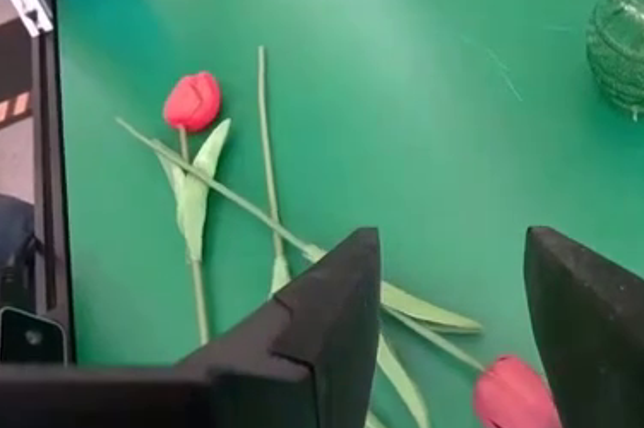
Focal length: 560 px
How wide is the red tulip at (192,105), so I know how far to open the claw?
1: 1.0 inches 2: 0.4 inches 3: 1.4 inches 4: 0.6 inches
3
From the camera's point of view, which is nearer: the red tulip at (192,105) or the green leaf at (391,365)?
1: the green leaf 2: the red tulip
1
